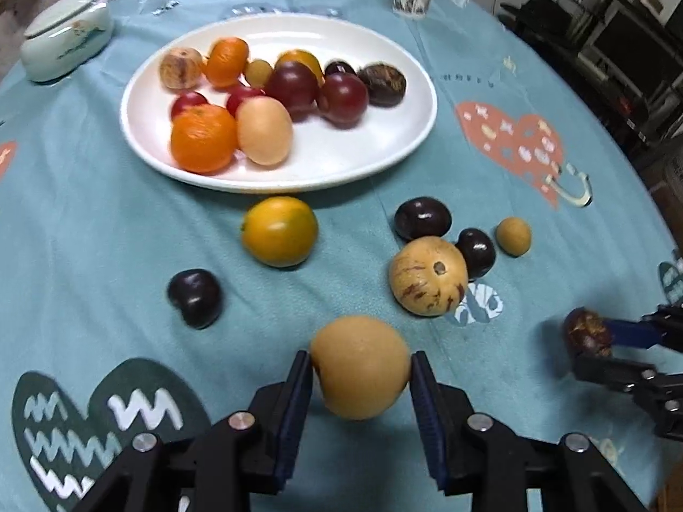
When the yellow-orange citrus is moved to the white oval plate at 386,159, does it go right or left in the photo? right
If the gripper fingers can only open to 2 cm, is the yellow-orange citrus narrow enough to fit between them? no
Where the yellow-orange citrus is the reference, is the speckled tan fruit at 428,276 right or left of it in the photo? right
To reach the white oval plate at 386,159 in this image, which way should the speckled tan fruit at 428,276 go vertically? up
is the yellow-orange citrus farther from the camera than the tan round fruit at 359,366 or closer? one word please farther
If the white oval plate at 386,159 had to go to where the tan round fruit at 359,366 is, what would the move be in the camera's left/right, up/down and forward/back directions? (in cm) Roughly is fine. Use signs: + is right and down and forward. [-2, 10, -8]
